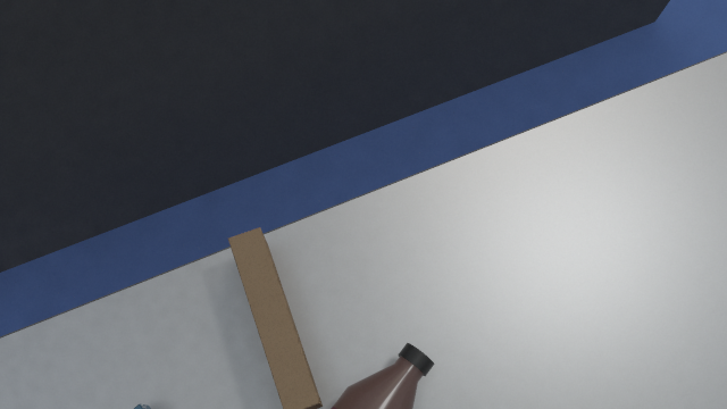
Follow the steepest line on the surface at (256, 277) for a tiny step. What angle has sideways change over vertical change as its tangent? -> 90 degrees
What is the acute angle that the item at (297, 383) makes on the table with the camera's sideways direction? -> 70 degrees
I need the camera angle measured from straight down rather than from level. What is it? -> 17 degrees
